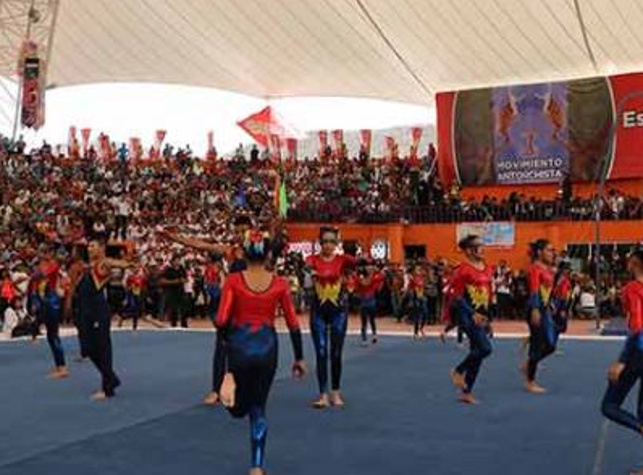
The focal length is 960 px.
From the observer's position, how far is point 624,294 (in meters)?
7.37

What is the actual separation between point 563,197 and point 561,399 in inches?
906

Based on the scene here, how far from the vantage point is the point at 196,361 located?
15392 mm

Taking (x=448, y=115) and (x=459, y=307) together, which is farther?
(x=448, y=115)

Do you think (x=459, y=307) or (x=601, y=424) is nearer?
(x=601, y=424)

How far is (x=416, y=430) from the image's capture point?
28.3 feet

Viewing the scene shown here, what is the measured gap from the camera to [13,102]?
136 ft

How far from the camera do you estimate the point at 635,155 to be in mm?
34548

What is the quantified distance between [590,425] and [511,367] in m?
5.47

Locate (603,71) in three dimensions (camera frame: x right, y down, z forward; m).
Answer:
(10.61, -6.23, 35.57)

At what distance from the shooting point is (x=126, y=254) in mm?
28245

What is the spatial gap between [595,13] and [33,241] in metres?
19.8

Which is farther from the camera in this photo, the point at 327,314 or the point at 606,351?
the point at 606,351

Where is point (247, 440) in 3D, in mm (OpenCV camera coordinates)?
(-622, 1718, 8194)

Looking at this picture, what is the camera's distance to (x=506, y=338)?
67.1ft

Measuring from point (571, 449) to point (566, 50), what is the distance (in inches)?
1144

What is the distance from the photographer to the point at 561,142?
3523 centimetres

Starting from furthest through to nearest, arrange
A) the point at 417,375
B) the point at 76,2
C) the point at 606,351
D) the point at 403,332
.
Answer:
the point at 76,2 > the point at 403,332 > the point at 606,351 > the point at 417,375

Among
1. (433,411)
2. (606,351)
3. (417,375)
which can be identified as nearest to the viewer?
(433,411)

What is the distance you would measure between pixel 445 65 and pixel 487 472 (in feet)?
103

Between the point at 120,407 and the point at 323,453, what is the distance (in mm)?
3376

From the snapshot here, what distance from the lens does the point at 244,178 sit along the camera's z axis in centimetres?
3906

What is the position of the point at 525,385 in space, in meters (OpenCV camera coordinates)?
(2.53, 1.83, 11.87)
